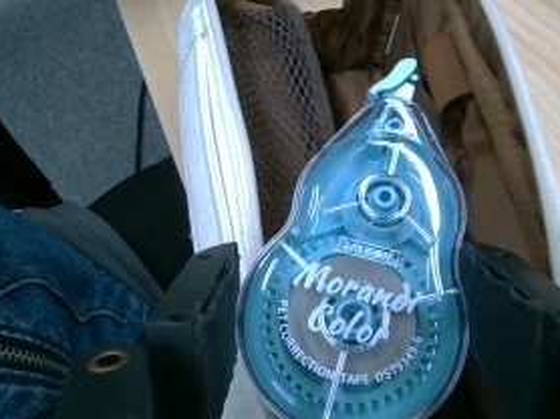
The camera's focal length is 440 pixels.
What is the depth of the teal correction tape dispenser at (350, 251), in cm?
9.5
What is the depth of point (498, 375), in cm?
8.1
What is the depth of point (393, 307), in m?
0.09
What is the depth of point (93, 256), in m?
0.29
